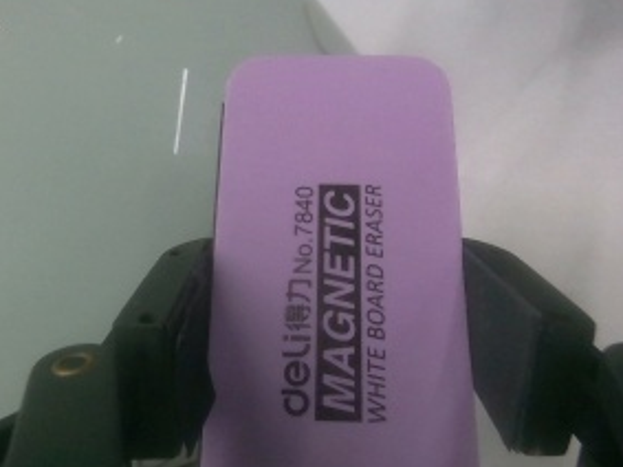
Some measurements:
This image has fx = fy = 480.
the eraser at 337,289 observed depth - 82 mm
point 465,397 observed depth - 82 mm
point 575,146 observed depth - 231 mm
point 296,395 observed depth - 77 mm
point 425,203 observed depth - 88 mm
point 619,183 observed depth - 212 mm
